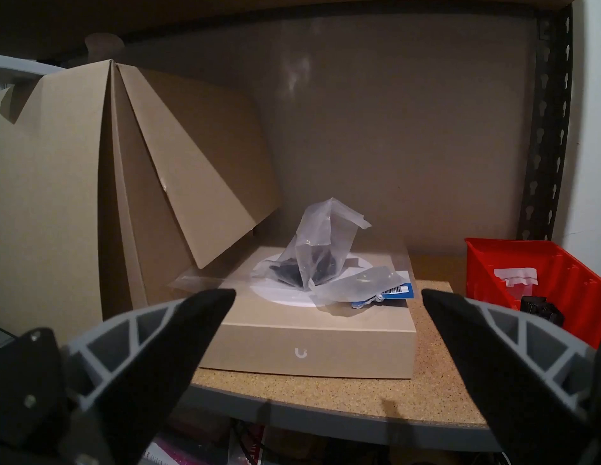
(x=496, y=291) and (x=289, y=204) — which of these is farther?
(x=289, y=204)

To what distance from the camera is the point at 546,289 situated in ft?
0.953

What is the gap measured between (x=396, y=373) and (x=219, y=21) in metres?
0.514

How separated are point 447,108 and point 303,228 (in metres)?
0.306

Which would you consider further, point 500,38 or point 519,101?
point 519,101

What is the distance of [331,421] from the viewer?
0.218 meters

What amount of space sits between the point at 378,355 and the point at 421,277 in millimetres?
195

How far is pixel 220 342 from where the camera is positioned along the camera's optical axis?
0.253m

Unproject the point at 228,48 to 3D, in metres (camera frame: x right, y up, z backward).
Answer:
(-0.115, 0.283, -0.451)

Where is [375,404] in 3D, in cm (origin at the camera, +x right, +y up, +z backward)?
(5.4, -12.8, -22.0)

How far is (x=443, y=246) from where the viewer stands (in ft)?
1.563

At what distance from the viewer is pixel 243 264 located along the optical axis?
0.354m

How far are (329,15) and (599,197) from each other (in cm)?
49.6

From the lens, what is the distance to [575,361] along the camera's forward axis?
58 millimetres

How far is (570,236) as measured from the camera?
1.372 feet

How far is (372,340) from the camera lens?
0.233m

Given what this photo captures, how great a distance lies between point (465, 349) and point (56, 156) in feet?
0.998

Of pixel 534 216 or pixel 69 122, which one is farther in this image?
pixel 534 216

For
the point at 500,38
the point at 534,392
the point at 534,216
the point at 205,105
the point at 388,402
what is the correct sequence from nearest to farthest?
the point at 534,392 → the point at 388,402 → the point at 205,105 → the point at 500,38 → the point at 534,216

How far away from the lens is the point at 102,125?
0.224m

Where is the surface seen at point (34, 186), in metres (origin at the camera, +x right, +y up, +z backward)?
(-0.232, 0.037, -0.243)

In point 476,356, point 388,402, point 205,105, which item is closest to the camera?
point 476,356

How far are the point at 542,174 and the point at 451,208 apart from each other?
13.8 cm
